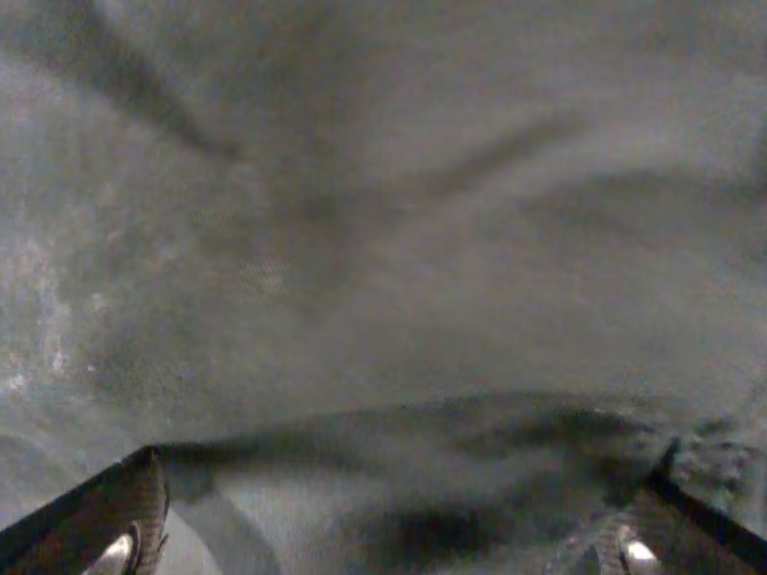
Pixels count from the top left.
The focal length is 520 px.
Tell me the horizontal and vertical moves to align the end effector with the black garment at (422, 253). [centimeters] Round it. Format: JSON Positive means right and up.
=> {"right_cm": 1, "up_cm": 4}
